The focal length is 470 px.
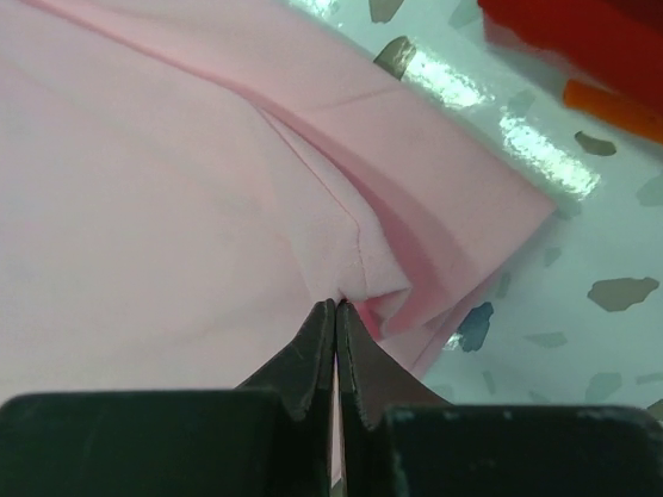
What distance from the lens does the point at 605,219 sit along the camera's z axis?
161 millimetres

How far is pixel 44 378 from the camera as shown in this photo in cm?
24.1

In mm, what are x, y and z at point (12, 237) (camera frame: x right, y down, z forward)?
(-154, -5, 226)

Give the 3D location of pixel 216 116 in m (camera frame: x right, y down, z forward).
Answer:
(-0.045, -0.052, 0.185)

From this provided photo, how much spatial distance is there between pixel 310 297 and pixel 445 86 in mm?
95

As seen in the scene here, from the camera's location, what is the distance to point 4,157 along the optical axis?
0.217 meters

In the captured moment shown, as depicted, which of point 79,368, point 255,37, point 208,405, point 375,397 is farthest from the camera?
point 79,368

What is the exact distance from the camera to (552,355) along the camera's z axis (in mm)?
175

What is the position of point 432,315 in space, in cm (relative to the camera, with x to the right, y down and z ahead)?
(3.7, 2.4, 16.9)

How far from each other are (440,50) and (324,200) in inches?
2.60

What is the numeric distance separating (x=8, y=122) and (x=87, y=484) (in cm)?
23.5

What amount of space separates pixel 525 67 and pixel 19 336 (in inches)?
10.30

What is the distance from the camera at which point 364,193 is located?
16.8 cm

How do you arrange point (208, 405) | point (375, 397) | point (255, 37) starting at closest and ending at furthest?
point (208, 405) < point (375, 397) < point (255, 37)

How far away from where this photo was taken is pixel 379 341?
19.0 centimetres

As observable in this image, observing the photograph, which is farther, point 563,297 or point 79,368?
point 79,368

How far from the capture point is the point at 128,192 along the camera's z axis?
20.5 centimetres

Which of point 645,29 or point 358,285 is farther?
point 358,285

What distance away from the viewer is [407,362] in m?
0.190

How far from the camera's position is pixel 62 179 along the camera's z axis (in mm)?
212

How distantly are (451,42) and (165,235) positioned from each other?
0.454 feet

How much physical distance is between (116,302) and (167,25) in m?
0.123

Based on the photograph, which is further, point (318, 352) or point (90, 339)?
point (90, 339)
